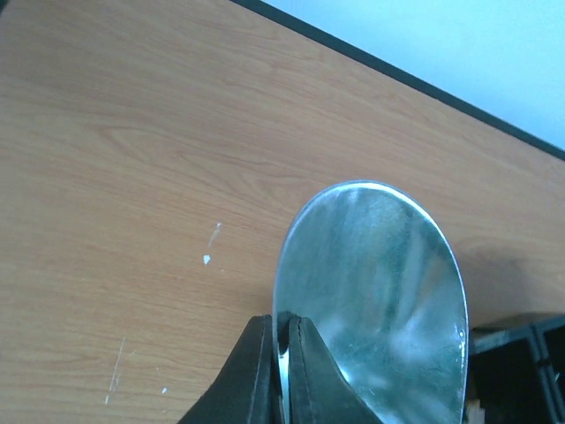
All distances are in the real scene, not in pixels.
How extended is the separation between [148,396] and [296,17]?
43.8cm

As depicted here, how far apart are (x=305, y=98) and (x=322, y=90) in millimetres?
28

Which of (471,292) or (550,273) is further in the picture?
(550,273)

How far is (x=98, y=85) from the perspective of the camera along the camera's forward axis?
30.5cm

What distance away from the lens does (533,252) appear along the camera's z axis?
46.5cm

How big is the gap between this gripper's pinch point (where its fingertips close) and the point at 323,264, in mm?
28

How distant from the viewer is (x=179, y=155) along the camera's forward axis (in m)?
0.317

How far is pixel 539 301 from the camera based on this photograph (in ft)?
1.460

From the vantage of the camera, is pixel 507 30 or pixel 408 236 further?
pixel 507 30

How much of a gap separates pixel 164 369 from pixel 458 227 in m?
0.364

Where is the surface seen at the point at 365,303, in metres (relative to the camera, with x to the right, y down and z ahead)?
(0.029, 0.031, 0.118)

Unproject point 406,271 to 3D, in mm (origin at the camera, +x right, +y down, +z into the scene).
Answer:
(46, 21, 125)

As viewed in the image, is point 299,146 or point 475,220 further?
point 475,220

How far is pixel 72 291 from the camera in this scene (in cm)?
26.0

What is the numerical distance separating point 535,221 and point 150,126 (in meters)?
0.517

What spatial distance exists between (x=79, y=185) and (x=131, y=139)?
2.34 inches

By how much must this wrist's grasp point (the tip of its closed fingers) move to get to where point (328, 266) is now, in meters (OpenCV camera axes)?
(0.015, -0.017, 0.018)

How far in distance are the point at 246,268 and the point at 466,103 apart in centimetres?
42.2

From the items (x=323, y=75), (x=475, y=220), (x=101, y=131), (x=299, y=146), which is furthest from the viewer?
(x=475, y=220)

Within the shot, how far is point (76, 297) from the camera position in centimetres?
26.0

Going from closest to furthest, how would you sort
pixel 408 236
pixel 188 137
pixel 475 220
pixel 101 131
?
pixel 408 236 → pixel 101 131 → pixel 188 137 → pixel 475 220

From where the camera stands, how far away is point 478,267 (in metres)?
0.420

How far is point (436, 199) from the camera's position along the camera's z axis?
422 millimetres

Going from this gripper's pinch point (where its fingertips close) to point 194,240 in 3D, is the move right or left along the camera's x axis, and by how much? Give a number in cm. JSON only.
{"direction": "left", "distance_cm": 7.5}

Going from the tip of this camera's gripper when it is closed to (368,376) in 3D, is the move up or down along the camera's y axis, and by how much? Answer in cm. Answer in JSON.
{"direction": "down", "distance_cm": 1.9}

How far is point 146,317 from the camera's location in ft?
0.899

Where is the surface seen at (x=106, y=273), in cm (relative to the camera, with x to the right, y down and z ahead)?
(-13.7, 4.7, 27.1)
